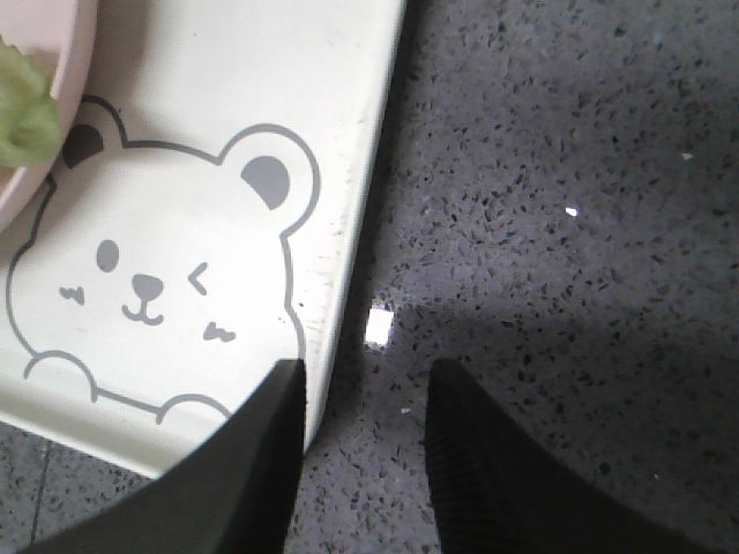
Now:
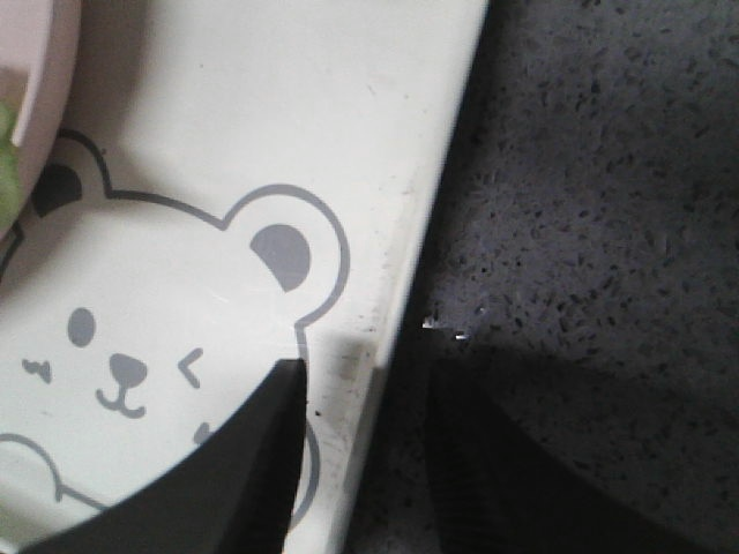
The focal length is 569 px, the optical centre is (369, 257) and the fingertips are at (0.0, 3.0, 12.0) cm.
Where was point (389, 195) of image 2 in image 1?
[348, 125]
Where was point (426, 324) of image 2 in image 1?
[383, 229]
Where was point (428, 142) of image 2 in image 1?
[376, 80]
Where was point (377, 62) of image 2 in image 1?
[333, 19]
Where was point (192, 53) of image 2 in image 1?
[187, 25]
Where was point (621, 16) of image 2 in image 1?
out of view
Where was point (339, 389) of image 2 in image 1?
[317, 282]
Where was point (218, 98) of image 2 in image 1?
[210, 59]
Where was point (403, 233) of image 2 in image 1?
[361, 153]
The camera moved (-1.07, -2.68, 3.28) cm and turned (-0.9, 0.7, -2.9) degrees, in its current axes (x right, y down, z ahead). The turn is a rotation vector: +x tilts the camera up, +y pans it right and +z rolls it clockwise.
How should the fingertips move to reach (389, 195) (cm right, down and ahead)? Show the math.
Same point in image 1: (348, 125)
Lens distortion: small
Corrected for the turn = (348, 125) rotated by (0.9, -0.7, 2.9) degrees = (348, 114)
Parallax in y = 114 - 195 = -81 px
Pixels from centre = 114 - 257 = -143 px
Depth = (focal length * move down - pixels from centre * move ahead) / parallax = (569 * (-2.68) - (-143) * 3.28) / (-81) = (-1524.92 - (-469.04)) / (-81) = -1055.88 / (-81) = 13.0 cm
Right of the camera = (x - centre x) * depth / focal length = (389 - 369) * 13.0 / 569 = 0.5 cm
Down from the camera = (y - centre y) * depth / focal length = (195 - 257) * 13.0 / 569 = -1.4 cm
From the fingertips = (right, down, depth) - fingertips = (0.5, -1.4, 13.0) - (0.0, 3.0, 12.0) = (0.5, -4.4, 1.0) cm
Between the fingers? no
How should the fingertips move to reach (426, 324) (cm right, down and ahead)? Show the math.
Same point in image 1: (383, 229)
Lens distortion: small
Corrected for the turn = (383, 229) rotated by (0.9, -0.7, 2.9) degrees = (378, 221)
Parallax in y = 221 - 324 = -103 px
Pixels from centre = 221 - 257 = -36 px
Depth = (focal length * move down - pixels from centre * move ahead) / parallax = (569 * (-2.68) - (-36) * 3.28) / (-103) = (-1524.92 - (-118.08)) / (-103) = -1406.84 / (-103) = 13.7 cm
Right of the camera = (x - centre x) * depth / focal length = (426 - 369) * 13.7 / 569 = 1.4 cm
Down from the camera = (y - centre y) * depth / focal length = (324 - 257) * 13.7 / 569 = 1.6 cm
From the fingertips = (right, down, depth) - fingertips = (1.4, 1.6, 13.7) - (0.0, 3.0, 12.0) = (1.4, -1.4, 1.7) cm
Between the fingers? no
